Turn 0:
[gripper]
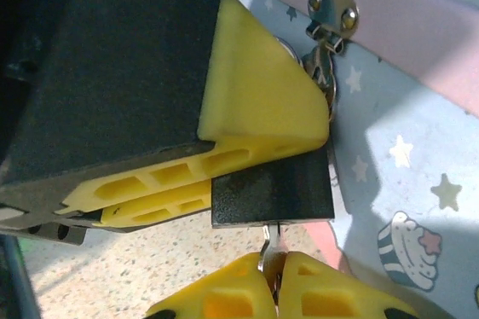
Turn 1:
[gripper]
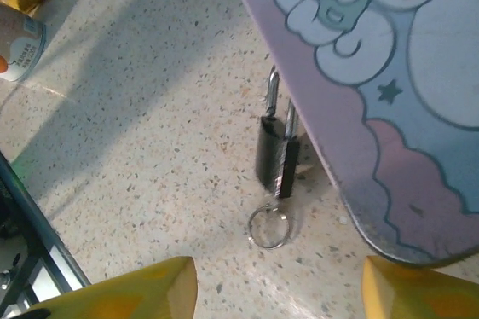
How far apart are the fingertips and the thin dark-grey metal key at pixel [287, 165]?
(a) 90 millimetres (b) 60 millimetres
b
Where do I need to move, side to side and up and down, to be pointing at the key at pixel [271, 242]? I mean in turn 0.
2 millimetres to the left, then 11 millimetres up.
